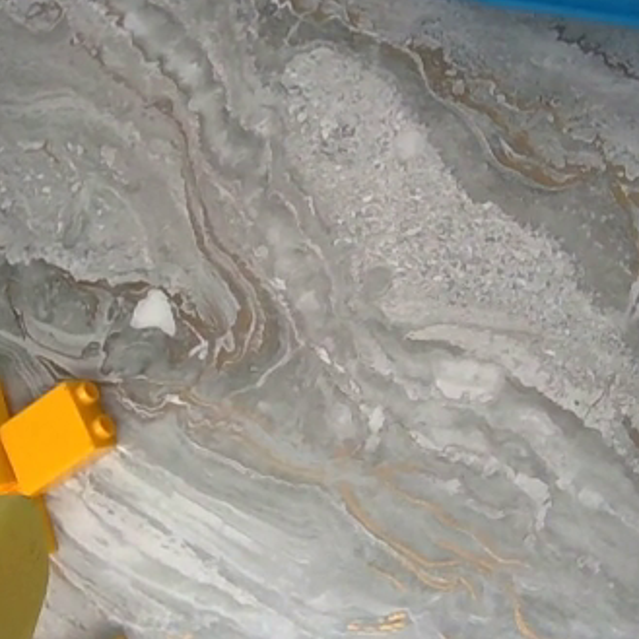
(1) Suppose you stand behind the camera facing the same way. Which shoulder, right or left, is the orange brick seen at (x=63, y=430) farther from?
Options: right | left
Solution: right
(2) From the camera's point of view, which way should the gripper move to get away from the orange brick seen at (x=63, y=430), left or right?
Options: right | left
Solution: right
